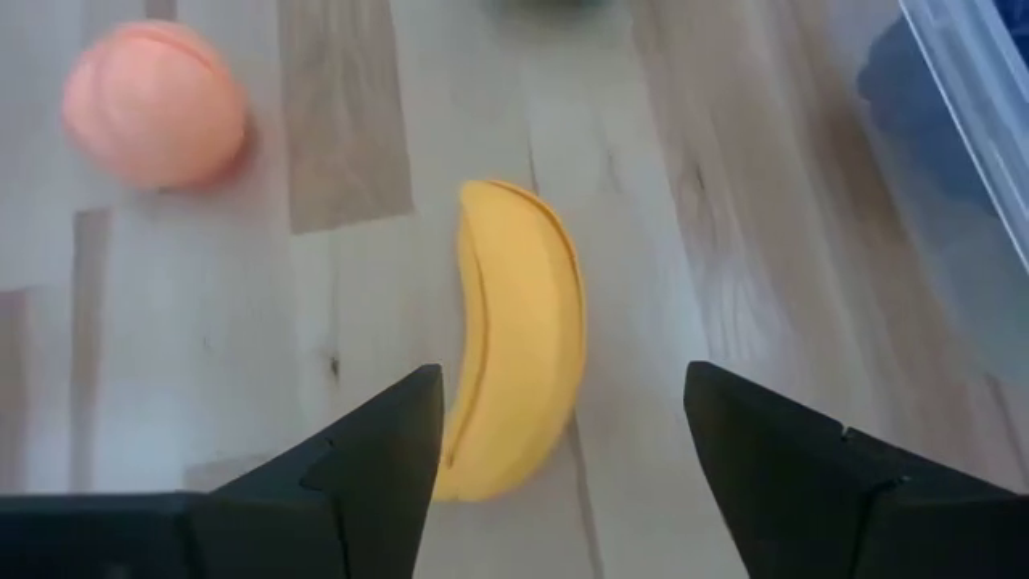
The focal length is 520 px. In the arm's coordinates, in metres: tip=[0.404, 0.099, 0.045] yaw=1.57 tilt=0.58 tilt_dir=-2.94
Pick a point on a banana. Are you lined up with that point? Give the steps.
Banana: pixel (523, 362)
Spot straight below the gripper: (570, 386)
Offset right in the image ≈ -0.012 m
Offset up in the image ≈ 0.006 m
Image right, in the arm's axes = (cos(yaw), sin(yaw)) = (cos(1.57), sin(1.57)) = (0.001, 1.000)
Image up, in the arm's axes = (-sin(yaw), cos(yaw)) = (-1.000, 0.001)
Move = offset right × image right + offset up × image up = -0.012 × (0.001, 1.000) + 0.006 × (-1.000, 0.001) = (-0.006, -0.012) m
Target = tip + move = (0.404, 0.099) + (-0.006, -0.012) = (0.398, 0.087) m
Distance to move = √((-0.006)² + (-0.012)²) = 0.013 m
Lined up (within 0.02 m)? 0.013 < 0.02, so yes
